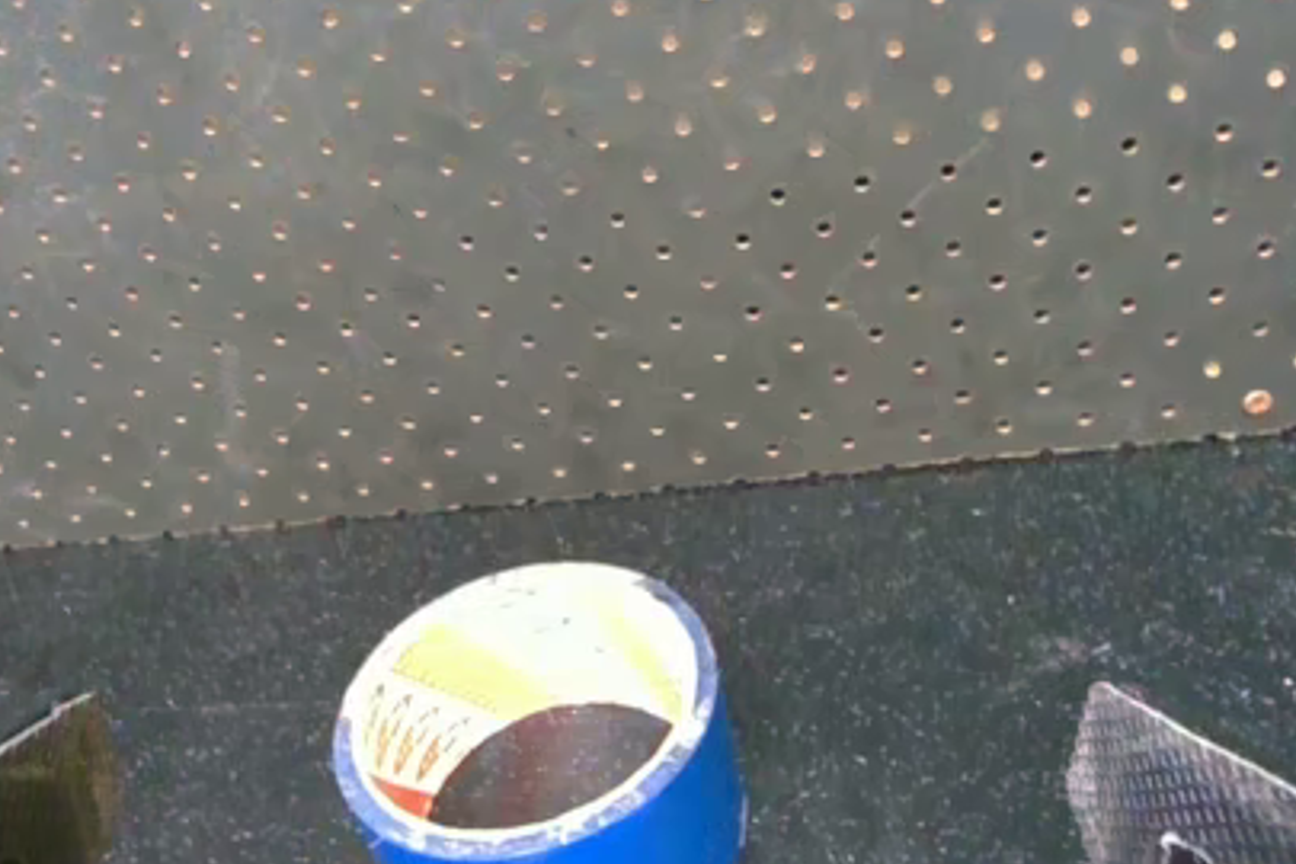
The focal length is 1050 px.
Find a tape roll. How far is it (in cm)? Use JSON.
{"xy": [539, 772], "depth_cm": 28.1}
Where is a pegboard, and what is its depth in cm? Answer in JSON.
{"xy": [801, 136], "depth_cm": 31.8}
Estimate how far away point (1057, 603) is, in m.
0.300
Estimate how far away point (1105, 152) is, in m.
0.306
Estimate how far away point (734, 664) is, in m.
0.307
